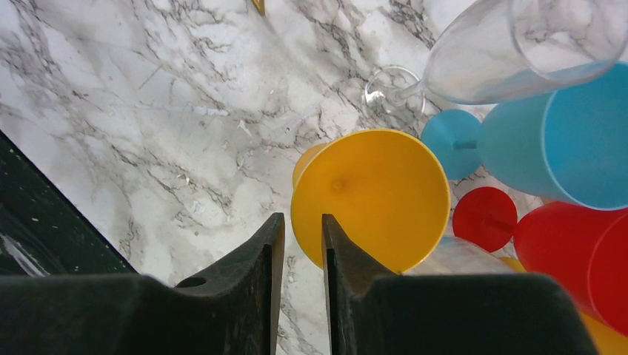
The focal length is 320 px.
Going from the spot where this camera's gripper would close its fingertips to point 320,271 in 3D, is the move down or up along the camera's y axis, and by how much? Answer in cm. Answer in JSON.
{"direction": "down", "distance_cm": 7.9}

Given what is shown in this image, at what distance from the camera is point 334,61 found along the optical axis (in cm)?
32.3

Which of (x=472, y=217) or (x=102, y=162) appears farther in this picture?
(x=472, y=217)

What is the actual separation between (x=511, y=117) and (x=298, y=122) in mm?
188

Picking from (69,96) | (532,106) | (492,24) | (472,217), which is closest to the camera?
(492,24)

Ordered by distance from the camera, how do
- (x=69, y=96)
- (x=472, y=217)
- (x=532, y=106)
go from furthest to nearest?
(x=472, y=217), (x=69, y=96), (x=532, y=106)

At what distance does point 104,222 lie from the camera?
0.313m

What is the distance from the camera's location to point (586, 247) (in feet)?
0.617

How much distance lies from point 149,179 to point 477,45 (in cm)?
29.8

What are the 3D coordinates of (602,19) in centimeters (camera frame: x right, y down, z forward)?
(11.8, -6.6, 13.1)

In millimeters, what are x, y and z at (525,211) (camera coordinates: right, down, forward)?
(235, 36, 357)

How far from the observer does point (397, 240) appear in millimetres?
186

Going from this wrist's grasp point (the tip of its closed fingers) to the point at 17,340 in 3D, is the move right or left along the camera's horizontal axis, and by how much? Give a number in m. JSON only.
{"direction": "left", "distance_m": 0.023}

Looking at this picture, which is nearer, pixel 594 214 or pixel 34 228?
pixel 594 214

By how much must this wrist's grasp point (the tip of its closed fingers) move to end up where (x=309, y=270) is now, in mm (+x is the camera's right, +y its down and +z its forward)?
(-1, 77, 189)

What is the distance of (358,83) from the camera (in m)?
0.327

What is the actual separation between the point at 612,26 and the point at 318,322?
1.069ft

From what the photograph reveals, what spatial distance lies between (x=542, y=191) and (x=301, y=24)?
0.253 meters

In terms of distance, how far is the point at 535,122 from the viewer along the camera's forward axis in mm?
178

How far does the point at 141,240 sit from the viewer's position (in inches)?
12.54

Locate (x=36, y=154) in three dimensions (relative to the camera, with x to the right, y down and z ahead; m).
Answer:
(-0.266, -0.023, 0.302)

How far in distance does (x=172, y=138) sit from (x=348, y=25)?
0.680 ft

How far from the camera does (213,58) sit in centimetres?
31.1

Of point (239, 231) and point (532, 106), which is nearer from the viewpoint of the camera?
point (532, 106)

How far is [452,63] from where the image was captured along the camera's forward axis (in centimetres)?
16.7

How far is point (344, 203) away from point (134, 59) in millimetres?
250

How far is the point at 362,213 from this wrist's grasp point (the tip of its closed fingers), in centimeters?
6.7
